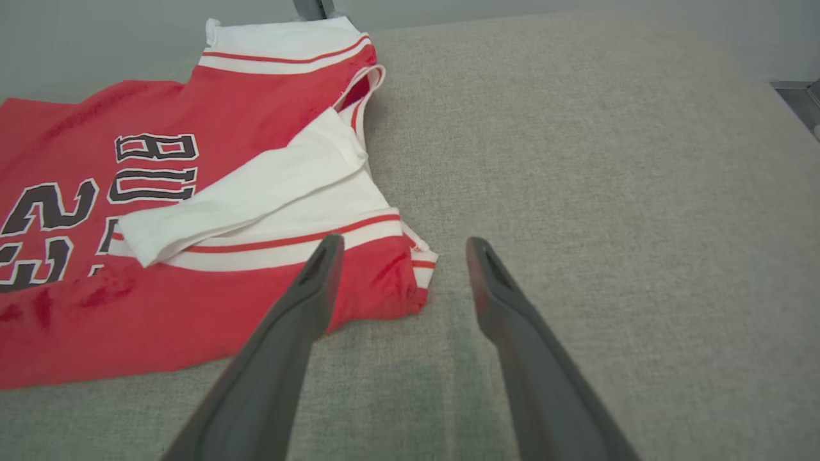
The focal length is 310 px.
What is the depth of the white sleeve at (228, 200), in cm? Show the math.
Physical size ≈ 12.7 cm
Opposite edges: (132, 251), (355, 134)
Size in the image = √((355 - 132)² + (251 - 134)²) = 252 px
Depth = focal length · physical size / size in the image = 310 · 12.7 / 252 = 15.6 cm
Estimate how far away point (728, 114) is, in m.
0.202
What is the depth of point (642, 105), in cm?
20.8
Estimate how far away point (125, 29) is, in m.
0.517
